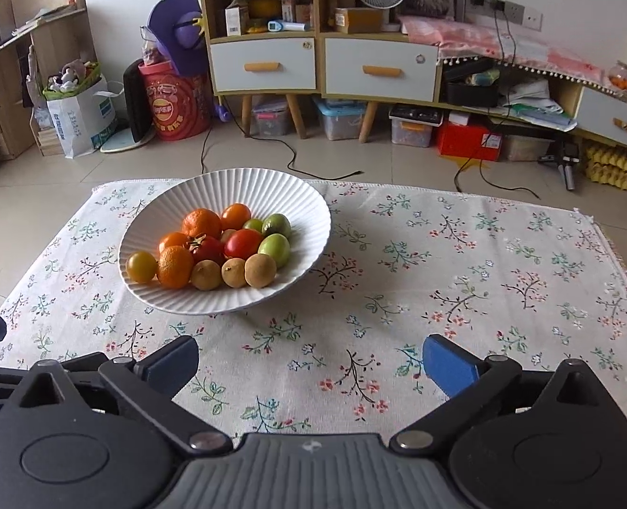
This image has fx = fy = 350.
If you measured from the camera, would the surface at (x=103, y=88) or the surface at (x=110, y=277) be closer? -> the surface at (x=110, y=277)
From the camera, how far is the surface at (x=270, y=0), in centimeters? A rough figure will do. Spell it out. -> ninety-eight centimetres
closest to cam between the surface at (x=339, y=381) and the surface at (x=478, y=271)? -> the surface at (x=339, y=381)
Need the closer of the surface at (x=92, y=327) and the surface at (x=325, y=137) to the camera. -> the surface at (x=92, y=327)
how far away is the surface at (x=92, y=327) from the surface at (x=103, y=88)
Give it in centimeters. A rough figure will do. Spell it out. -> one hundred forty-four centimetres
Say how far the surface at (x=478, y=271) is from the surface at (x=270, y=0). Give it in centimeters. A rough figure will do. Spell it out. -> one hundred sixteen centimetres
